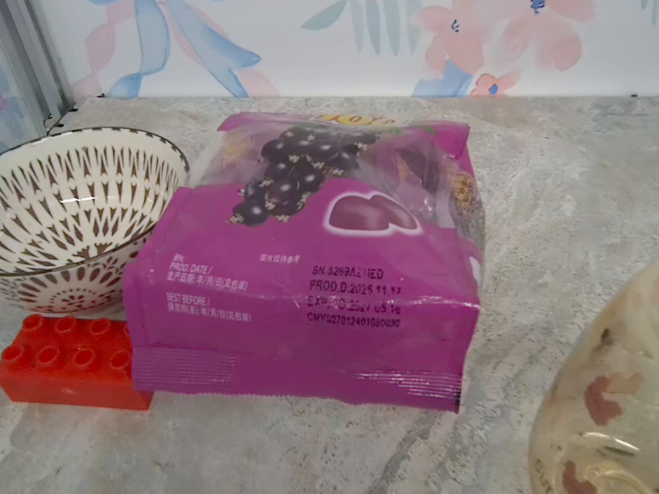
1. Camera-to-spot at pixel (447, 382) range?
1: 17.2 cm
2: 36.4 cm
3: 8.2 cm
1
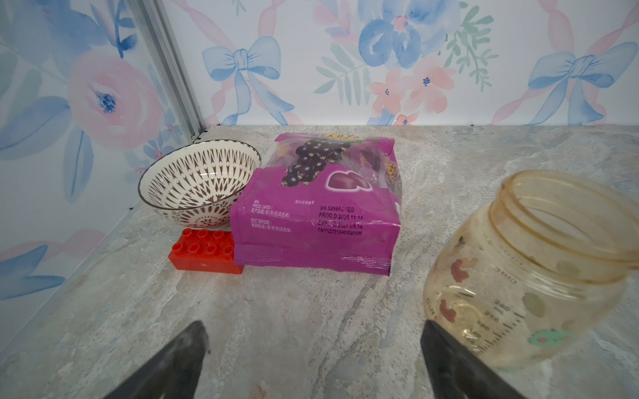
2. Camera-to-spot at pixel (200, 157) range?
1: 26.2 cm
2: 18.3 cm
1
